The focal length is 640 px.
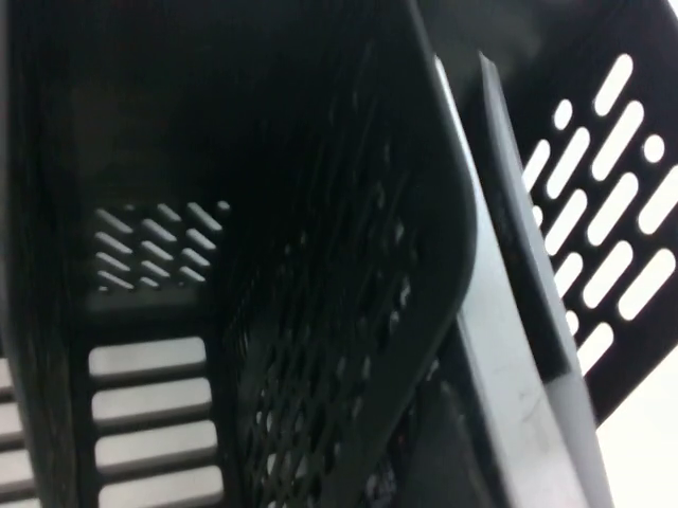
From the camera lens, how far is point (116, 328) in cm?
37.4

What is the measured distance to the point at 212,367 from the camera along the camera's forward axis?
0.38 metres

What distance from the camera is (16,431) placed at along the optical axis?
333 mm

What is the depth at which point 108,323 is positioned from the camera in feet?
1.23
